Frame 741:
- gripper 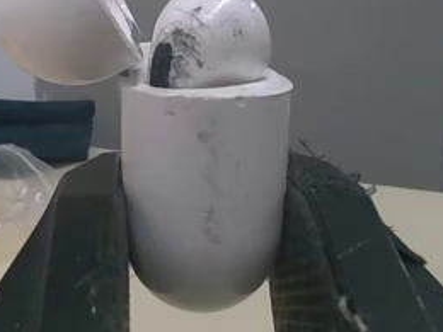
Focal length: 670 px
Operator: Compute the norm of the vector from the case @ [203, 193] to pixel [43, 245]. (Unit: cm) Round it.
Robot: about 2 cm
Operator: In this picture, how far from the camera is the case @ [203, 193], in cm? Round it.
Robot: about 8 cm
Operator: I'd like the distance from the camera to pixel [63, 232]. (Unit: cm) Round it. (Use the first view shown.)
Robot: about 7 cm
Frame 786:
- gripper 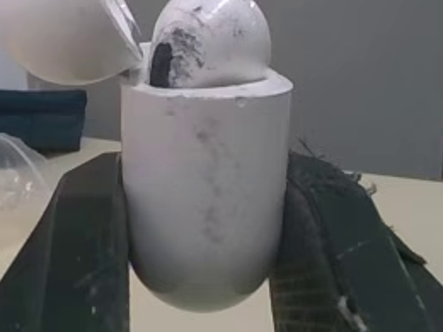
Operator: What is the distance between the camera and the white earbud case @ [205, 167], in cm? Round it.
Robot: about 8 cm
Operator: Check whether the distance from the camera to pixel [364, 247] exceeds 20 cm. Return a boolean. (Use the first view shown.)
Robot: false
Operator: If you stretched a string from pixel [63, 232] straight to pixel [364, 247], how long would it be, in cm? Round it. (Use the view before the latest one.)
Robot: about 3 cm
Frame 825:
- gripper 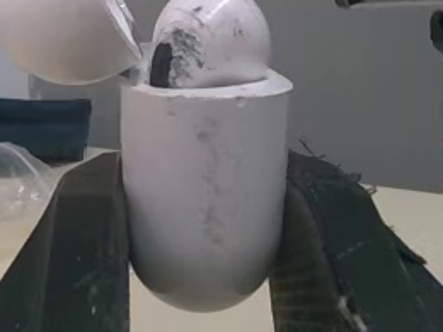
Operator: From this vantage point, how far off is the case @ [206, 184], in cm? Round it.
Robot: about 8 cm
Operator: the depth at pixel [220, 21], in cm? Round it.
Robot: about 8 cm
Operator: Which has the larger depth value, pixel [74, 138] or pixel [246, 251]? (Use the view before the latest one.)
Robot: pixel [74, 138]
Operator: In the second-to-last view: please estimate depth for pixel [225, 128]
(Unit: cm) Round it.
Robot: about 7 cm
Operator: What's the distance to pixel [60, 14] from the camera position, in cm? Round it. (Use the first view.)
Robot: about 8 cm
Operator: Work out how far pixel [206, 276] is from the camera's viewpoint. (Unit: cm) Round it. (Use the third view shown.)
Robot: about 8 cm
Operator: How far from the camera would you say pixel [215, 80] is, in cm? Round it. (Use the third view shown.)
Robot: about 8 cm
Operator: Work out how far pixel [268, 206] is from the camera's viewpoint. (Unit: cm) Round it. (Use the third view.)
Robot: about 8 cm
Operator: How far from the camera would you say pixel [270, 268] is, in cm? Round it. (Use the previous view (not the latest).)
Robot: about 8 cm
